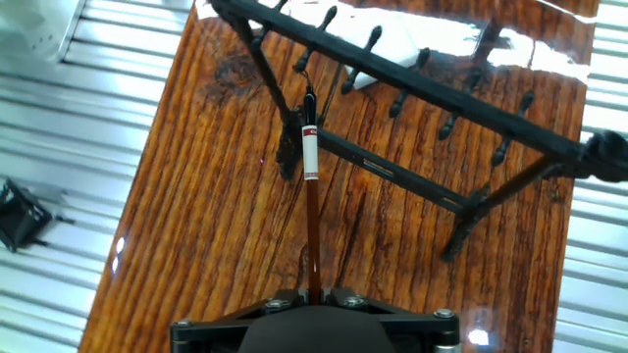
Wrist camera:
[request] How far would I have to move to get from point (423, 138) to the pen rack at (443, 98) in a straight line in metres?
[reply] 0.363 m
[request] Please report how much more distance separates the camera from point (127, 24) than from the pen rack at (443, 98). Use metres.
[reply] 0.470 m
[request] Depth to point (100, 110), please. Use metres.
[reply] 0.715 m
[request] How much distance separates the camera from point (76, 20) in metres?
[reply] 0.761 m
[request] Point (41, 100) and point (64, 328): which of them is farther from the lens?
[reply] Point (41, 100)
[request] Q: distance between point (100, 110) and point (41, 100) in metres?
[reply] 0.110 m
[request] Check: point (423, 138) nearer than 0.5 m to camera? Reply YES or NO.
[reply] NO
